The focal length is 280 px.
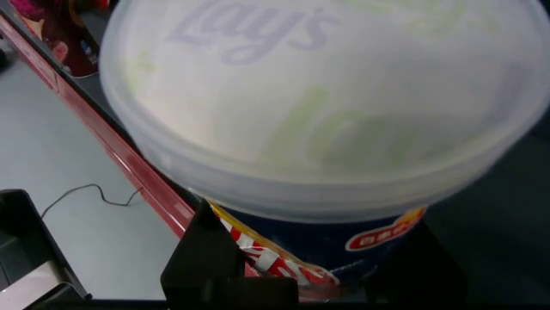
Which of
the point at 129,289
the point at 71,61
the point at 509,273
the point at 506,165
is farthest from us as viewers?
the point at 129,289

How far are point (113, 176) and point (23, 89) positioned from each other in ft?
4.131

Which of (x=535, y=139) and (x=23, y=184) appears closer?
(x=535, y=139)

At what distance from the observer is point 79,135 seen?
1664 mm

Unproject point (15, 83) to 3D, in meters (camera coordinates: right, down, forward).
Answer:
(-1.908, -0.527, 2.082)

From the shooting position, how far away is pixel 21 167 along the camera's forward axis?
1.608 m

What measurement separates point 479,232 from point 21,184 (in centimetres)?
201.9

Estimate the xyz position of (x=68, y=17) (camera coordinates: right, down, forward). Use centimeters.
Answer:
(-29.2, -19.5, 40.1)

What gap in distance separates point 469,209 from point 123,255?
51.95 inches

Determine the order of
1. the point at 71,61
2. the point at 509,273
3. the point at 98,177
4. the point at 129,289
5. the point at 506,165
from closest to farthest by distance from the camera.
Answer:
1. the point at 509,273
2. the point at 506,165
3. the point at 71,61
4. the point at 129,289
5. the point at 98,177

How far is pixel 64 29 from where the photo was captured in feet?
1.327

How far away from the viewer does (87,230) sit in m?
1.314

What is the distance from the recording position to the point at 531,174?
0.840 ft

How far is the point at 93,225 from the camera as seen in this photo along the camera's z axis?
132.2cm

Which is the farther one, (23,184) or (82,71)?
(23,184)

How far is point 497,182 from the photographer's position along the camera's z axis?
0.834 ft

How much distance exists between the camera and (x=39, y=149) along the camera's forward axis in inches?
65.56

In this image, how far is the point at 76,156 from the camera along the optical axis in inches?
62.28

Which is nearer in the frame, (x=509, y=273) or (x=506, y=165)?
(x=509, y=273)

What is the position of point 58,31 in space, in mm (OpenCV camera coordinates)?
(-307, -176, 403)

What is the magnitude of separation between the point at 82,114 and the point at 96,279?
1046 mm

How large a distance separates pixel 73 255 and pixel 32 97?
1.345 meters

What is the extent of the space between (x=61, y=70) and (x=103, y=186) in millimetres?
1114
